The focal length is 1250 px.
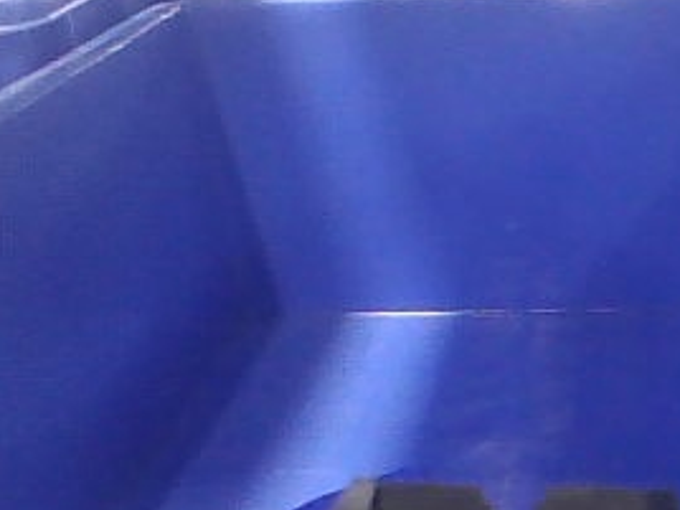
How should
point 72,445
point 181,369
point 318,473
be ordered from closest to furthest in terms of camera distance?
point 72,445, point 318,473, point 181,369

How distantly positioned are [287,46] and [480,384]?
0.19 m

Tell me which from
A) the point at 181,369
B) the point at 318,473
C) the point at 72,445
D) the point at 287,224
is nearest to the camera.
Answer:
the point at 72,445

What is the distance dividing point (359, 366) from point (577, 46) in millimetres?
183

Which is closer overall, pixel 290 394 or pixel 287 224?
pixel 290 394

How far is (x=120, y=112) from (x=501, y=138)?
0.18 meters

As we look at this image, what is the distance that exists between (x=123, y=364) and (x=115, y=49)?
133mm

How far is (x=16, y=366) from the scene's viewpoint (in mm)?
449

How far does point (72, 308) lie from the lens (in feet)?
1.61

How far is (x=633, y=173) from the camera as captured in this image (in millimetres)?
595

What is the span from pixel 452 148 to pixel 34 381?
245 mm

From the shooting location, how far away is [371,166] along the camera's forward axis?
631mm

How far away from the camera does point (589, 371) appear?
22.38 inches

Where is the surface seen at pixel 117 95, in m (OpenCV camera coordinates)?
(-0.092, -0.067, 0.545)

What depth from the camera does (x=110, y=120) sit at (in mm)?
534

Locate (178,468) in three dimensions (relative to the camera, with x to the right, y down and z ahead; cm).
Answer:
(-6.7, 8.9, 53.5)

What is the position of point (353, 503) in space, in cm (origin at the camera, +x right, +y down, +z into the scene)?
(0.1, 2.2, 11.2)

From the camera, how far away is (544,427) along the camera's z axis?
532mm

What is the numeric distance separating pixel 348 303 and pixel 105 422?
18.5 cm

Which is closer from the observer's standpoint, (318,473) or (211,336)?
(318,473)

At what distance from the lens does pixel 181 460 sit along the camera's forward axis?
541 mm

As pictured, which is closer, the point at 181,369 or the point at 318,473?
the point at 318,473

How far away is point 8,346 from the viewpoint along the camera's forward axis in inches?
17.56
